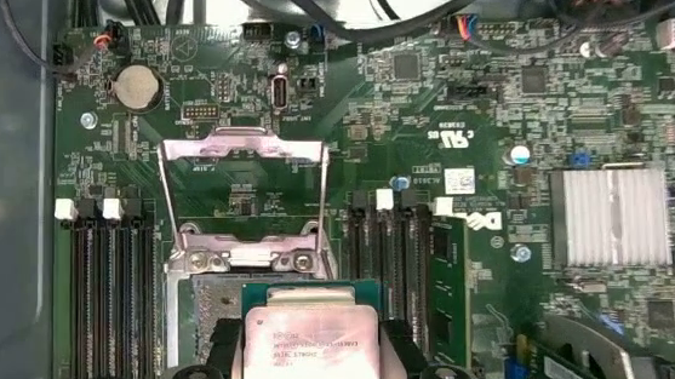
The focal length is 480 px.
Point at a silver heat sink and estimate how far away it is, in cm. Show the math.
Pixel: (607, 213)
Edge pixels: (554, 220), (666, 216)
Span in pixels = sqrt((666 - 554)^2 + (220 - 216)^2) = 112 px
Actual span: about 4.6 cm
Distance from the camera = focal length * actual span / span in pixels = 480 * 4.6 / 112 = 19.7 cm
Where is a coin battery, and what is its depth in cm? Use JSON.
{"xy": [137, 84], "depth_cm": 21.6}
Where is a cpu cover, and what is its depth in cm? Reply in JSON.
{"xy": [244, 148], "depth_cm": 21.8}
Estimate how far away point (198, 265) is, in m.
0.21
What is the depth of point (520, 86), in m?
0.22
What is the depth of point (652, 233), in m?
0.20
